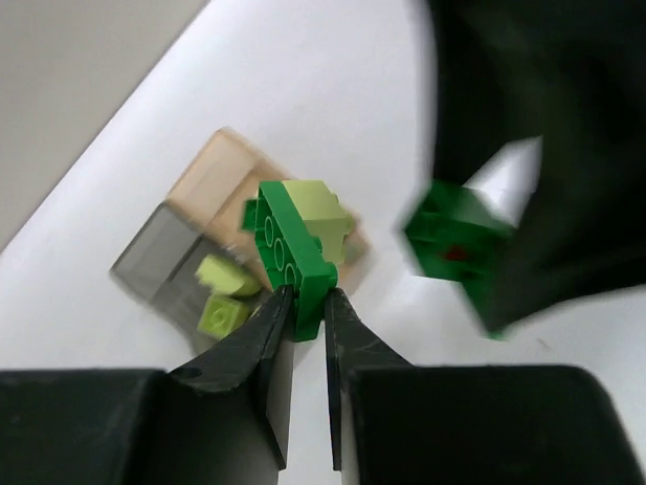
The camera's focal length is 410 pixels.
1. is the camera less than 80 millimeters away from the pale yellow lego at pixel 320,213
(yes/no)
no
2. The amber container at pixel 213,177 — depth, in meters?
I'd say 0.382 meters.
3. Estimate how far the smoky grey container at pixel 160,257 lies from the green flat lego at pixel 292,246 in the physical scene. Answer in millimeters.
It comes to 284 millimeters.
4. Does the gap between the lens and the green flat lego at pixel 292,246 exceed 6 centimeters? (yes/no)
yes
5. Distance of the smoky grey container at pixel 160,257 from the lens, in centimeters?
Its depth is about 38.6 centimeters.
